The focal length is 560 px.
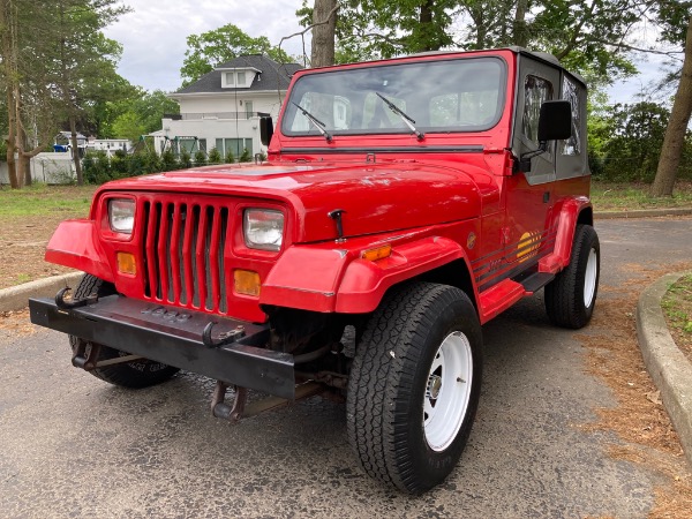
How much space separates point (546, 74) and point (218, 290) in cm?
289

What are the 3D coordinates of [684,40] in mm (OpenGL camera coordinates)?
(9135, 5898, -15023)

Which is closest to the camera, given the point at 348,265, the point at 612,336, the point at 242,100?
the point at 348,265

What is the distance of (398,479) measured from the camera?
2.15m

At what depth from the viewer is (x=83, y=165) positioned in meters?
26.2

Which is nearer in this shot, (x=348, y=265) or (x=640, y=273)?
(x=348, y=265)

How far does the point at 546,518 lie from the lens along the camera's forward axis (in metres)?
2.17

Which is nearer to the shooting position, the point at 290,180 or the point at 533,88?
the point at 290,180

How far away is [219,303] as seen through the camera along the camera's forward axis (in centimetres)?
230

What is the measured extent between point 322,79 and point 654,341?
2.85 meters

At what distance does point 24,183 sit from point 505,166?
25914 millimetres

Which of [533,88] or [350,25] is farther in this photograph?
[350,25]

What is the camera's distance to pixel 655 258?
7523 mm

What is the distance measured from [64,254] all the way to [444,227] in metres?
1.88

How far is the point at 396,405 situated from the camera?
2.06 metres

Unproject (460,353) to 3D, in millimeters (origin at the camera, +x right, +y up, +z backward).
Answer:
(529, -433, -2566)

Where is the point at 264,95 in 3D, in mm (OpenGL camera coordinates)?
(-5536, 11190, -37906)

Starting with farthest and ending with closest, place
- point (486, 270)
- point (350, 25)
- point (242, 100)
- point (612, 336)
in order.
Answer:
point (242, 100) → point (350, 25) → point (612, 336) → point (486, 270)

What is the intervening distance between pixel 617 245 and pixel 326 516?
7.83 m

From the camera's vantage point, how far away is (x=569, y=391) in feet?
11.0

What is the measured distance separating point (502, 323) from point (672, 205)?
10.6 m

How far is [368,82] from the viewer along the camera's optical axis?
3697 mm

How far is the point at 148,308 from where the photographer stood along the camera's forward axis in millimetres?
2480
